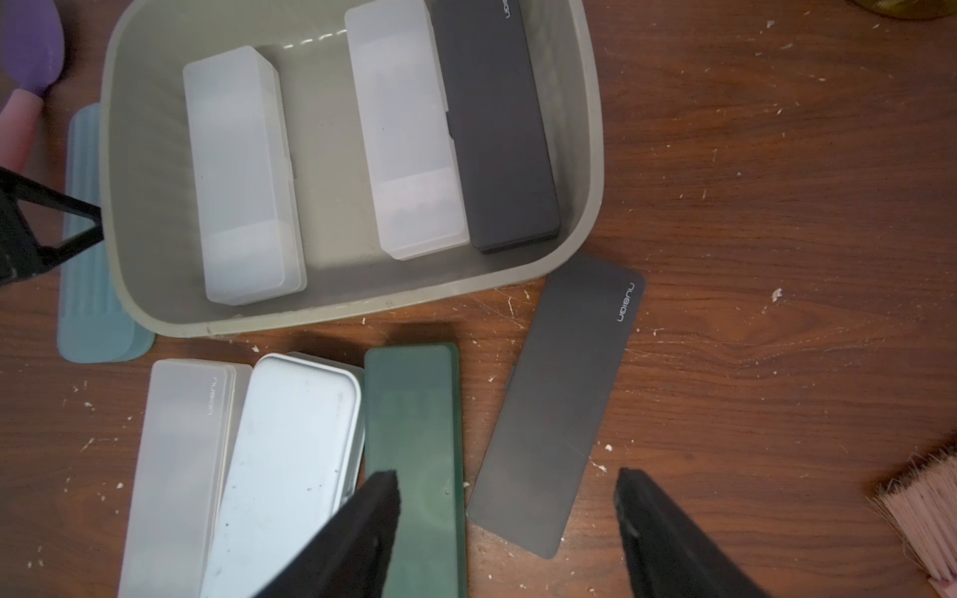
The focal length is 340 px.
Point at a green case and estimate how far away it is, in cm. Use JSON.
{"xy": [413, 409], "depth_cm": 24.8}
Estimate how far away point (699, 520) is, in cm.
24.5
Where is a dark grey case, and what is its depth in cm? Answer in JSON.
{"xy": [583, 322], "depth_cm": 24.3}
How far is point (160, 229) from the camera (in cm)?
28.0
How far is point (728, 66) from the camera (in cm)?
27.6
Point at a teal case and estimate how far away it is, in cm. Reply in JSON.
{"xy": [97, 333], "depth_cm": 29.6}
